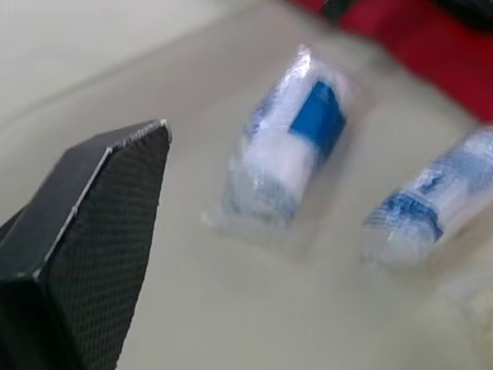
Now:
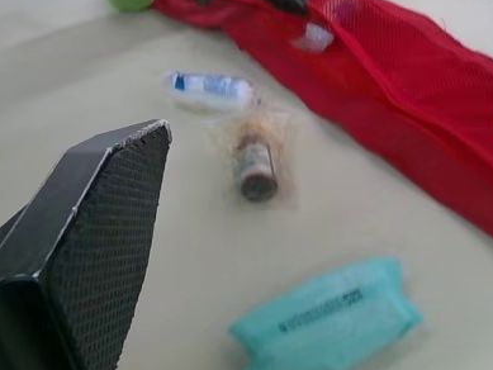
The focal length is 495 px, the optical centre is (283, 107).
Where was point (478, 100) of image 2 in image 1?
out of view
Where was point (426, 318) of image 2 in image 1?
out of view
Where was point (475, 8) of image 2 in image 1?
out of view
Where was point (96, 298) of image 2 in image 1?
on the gripper
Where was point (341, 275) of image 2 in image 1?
out of view
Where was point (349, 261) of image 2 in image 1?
out of view
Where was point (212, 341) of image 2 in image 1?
out of view
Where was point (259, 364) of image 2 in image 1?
out of view
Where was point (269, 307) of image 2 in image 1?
out of view
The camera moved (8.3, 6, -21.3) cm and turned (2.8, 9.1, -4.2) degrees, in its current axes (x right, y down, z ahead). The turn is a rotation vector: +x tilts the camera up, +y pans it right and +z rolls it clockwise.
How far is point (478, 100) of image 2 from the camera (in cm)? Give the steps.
In image 1: out of view, so can't triangulate
Estimated depth ≈ 41.3 cm
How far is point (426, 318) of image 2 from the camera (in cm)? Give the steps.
In image 1: out of view, so can't triangulate
Estimated depth ≈ 28.2 cm
